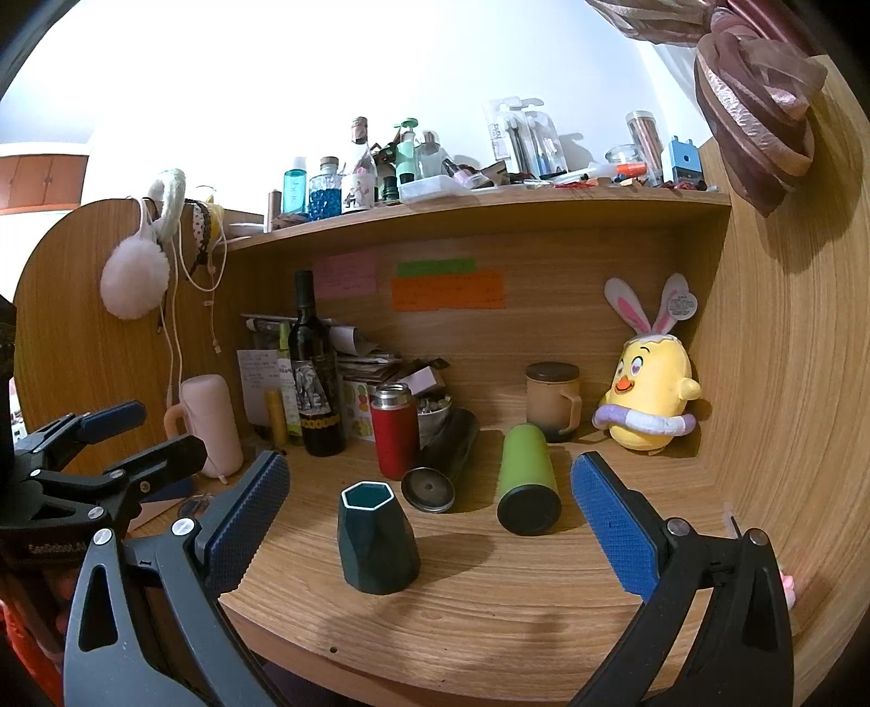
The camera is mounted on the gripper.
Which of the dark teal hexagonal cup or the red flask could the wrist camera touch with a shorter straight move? The dark teal hexagonal cup
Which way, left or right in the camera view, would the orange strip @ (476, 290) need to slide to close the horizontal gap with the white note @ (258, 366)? Left
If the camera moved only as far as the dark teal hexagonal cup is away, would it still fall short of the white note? Yes
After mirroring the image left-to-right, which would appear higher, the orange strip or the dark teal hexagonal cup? The orange strip
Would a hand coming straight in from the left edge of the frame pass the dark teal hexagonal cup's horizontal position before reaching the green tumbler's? Yes
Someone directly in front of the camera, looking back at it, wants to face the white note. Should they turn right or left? Right
